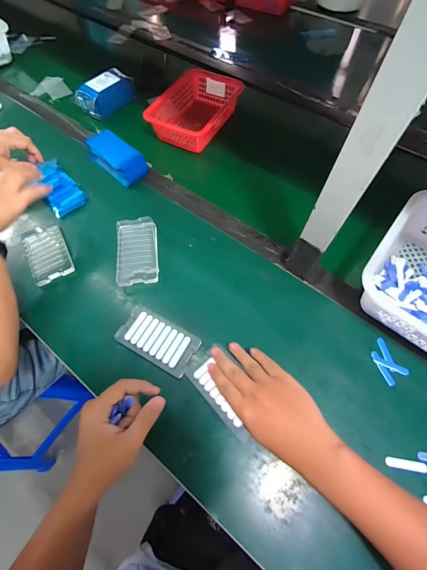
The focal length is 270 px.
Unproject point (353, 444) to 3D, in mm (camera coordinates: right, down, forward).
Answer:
(186, 213, 360)

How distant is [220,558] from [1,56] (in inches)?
50.81

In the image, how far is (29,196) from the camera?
15.89 inches

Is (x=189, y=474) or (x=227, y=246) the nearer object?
(x=189, y=474)

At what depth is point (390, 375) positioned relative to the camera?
0.400 metres

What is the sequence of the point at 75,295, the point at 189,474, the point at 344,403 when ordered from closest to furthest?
the point at 189,474 < the point at 344,403 < the point at 75,295

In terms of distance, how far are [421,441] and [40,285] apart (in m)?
0.632

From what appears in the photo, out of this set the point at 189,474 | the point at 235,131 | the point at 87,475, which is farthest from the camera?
the point at 235,131

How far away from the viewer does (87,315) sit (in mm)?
455

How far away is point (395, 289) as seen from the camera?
44.5 cm

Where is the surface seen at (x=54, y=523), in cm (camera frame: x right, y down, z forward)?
(-17.2, 25.7, 29.1)

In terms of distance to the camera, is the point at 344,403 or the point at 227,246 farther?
the point at 227,246

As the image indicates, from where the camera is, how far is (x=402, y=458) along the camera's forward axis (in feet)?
1.177

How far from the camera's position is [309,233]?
37.6 cm

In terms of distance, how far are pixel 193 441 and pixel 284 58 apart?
4.333 feet

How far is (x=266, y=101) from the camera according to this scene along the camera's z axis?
681 millimetres

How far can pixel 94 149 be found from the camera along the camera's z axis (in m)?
0.577

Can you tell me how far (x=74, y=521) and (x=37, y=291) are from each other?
13.41 inches

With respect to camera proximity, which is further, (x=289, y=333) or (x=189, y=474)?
(x=289, y=333)

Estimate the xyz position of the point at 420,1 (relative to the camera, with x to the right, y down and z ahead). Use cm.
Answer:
(13.1, -18.0, 17.1)

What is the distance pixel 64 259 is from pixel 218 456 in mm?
410

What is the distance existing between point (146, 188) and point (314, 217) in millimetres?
370

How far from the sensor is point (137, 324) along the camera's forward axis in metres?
0.428
